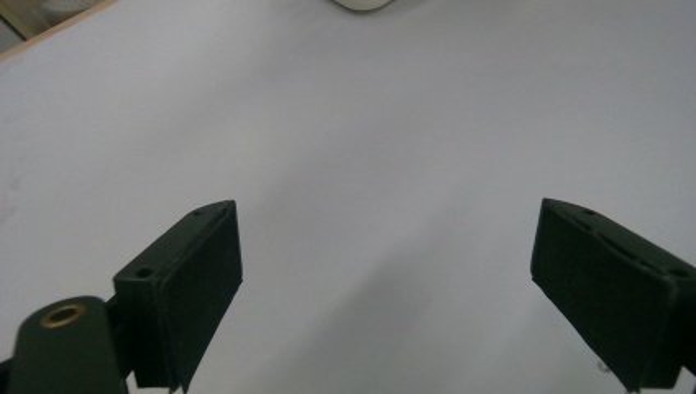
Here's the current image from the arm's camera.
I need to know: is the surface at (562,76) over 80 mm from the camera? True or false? True.
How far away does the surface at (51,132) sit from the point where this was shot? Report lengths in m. Approximately 0.242 m.
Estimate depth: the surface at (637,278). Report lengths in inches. Looks like 2.6 in.
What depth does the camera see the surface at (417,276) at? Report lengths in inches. Approximately 5.9 in.
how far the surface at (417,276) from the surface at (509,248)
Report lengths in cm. Around 4.1 cm.
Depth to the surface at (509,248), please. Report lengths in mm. Its depth is about 149 mm.
